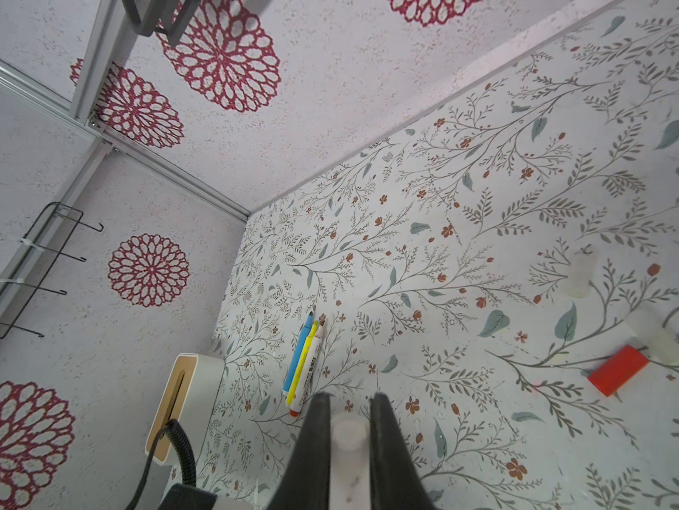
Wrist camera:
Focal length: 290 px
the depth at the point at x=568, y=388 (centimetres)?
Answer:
Depth: 23.0 cm.
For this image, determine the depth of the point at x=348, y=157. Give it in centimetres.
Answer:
Around 60.8 cm.
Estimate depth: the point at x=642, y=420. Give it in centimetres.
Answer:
Roughly 19.7 cm.
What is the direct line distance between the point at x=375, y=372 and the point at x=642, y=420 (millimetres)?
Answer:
The distance is about 241 mm.
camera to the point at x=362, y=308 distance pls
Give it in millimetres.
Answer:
The point at x=362, y=308 sits about 420 mm away.
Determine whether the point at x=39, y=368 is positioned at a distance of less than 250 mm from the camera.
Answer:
no
